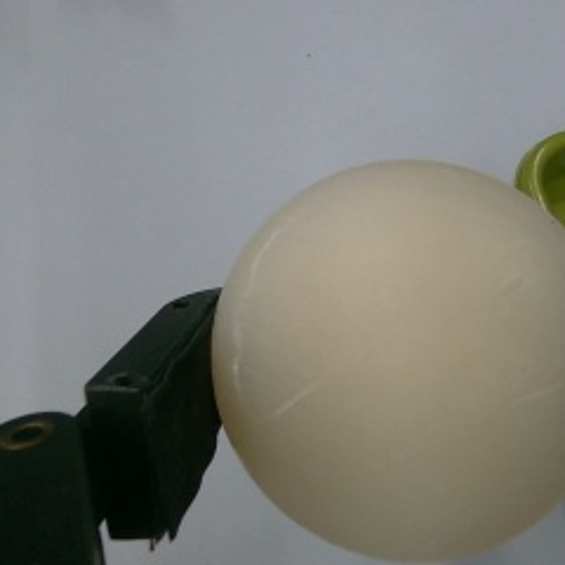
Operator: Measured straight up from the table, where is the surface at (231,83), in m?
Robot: Its height is 0.000 m.
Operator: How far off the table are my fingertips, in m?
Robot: The drop is 0.089 m.
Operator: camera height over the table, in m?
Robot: The camera is at 0.200 m.
